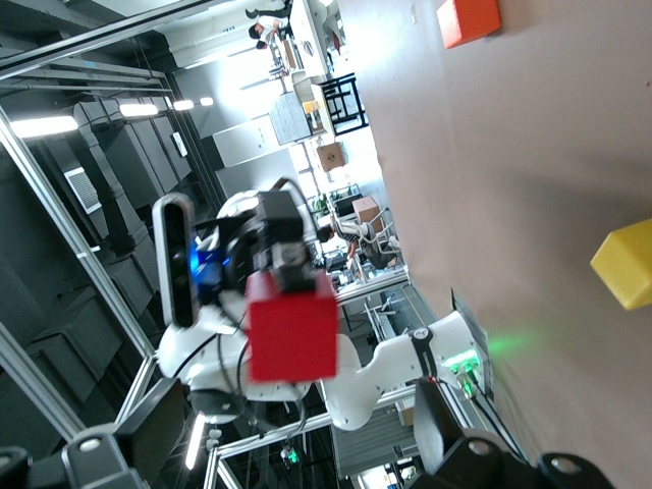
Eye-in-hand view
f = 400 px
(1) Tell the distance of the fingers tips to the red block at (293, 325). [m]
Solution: About 0.077 m.
